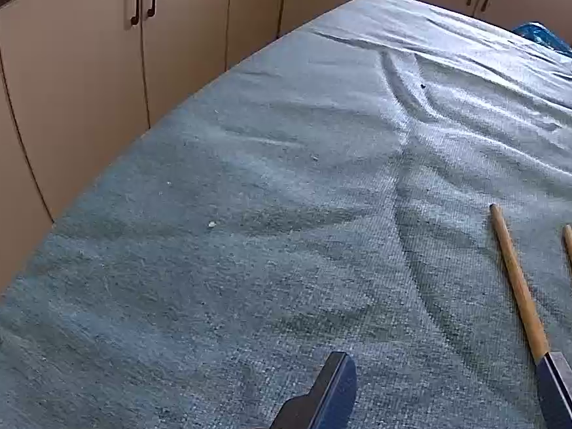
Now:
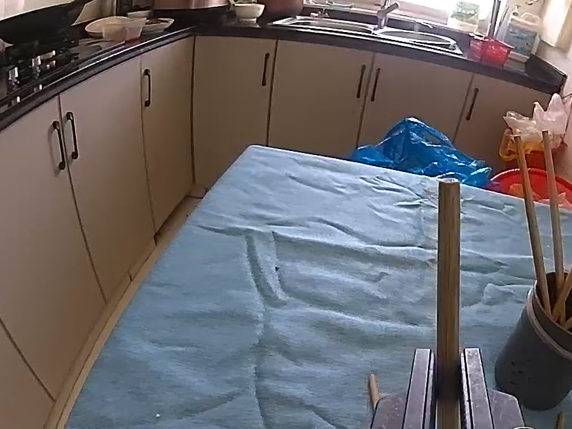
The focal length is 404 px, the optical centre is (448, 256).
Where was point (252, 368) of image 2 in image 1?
[390, 182]
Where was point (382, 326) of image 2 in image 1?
[567, 176]
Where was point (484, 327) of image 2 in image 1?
out of view
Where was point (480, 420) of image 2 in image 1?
moved
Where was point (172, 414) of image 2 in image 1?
[237, 226]
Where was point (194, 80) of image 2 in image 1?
out of view
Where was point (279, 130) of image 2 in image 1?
hidden
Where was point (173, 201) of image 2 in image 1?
hidden
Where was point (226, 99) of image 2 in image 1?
out of view
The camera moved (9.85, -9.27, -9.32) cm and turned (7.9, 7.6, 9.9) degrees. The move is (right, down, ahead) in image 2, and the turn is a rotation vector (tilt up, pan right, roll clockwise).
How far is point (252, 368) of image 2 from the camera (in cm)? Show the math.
Match in image 1: (390, 182)
Lens distortion: too large to triangulate
Depth: about 28.9 cm
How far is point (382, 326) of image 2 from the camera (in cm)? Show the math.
Match in image 1: (567, 176)
Lens distortion: too large to triangulate
Depth: about 36.7 cm
